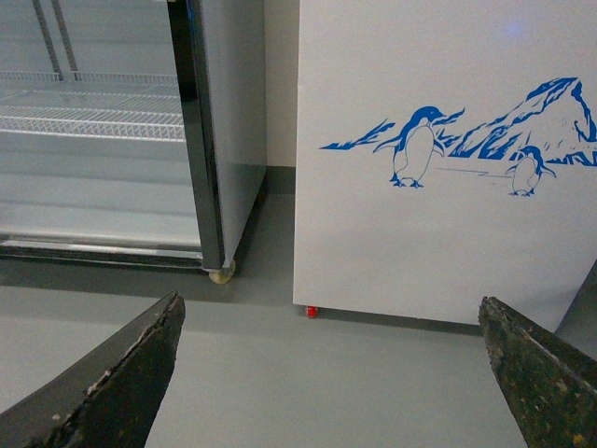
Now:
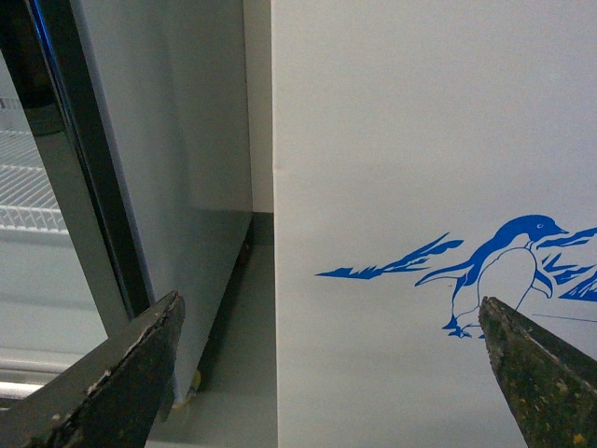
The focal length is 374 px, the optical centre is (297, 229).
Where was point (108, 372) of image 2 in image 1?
on the gripper
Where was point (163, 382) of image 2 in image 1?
on the gripper
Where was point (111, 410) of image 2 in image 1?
on the gripper
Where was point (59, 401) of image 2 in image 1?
on the gripper
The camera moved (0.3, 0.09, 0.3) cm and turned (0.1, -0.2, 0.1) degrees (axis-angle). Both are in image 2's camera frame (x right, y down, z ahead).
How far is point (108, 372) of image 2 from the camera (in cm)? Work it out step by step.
In image 1: it moves with the camera, so can't triangulate
Depth ≈ 6.8 cm
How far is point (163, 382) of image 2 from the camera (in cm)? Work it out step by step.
In image 1: it moves with the camera, so can't triangulate
Depth ≈ 8.9 cm
